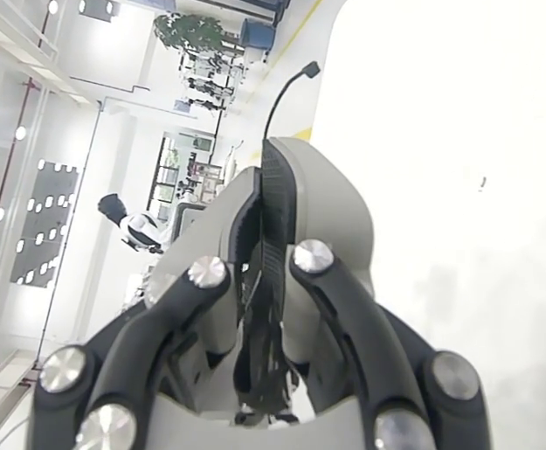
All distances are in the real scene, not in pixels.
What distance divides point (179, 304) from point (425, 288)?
305 millimetres

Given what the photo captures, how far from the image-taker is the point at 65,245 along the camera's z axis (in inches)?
279.64

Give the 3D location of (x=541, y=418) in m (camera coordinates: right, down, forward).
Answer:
(0.147, 0.103, 0.241)

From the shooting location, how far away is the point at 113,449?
0.200 feet

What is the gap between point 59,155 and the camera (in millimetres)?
6977

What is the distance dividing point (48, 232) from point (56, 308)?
4.473 feet

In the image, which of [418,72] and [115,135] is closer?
[418,72]

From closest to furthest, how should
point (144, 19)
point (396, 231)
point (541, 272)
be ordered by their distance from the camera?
1. point (541, 272)
2. point (396, 231)
3. point (144, 19)

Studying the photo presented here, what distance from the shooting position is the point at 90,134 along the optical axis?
22.904ft

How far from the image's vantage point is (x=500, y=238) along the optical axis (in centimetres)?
27.9

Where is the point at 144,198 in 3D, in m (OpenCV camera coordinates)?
(-2.387, -0.546, 7.119)

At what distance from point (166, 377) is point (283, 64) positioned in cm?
451.3

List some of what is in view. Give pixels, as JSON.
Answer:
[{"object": "thin black zip tie", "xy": [297, 78]}]

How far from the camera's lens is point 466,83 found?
33.2 centimetres

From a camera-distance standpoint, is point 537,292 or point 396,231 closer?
point 537,292

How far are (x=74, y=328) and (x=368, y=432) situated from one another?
8.174 metres

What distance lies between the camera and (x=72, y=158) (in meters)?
7.008

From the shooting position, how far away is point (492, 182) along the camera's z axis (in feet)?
0.956
